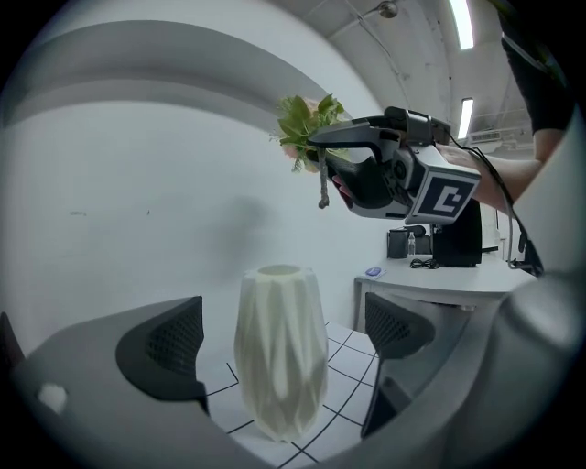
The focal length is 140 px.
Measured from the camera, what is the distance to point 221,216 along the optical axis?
0.301m

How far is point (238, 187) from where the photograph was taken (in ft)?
1.081

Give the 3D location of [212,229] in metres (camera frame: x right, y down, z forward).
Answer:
(-0.176, -0.005, 0.289)

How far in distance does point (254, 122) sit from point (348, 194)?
40.9cm

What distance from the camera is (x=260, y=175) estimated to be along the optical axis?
0.370 metres

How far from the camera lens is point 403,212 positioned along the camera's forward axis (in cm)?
11.8

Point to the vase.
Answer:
[281, 353]

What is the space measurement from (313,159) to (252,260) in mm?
276

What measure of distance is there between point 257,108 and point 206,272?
20.42 inches

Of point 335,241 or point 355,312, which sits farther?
point 355,312

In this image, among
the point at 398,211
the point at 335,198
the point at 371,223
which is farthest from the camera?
the point at 371,223

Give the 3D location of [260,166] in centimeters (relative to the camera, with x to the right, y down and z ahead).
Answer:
(-8.7, -18.9, 37.1)

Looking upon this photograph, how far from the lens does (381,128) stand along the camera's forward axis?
0.113 meters

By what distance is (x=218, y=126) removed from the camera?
0.292m

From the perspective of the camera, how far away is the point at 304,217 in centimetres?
46.8

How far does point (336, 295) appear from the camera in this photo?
0.576m

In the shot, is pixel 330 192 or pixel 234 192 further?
pixel 330 192

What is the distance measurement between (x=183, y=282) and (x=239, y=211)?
8.18 inches
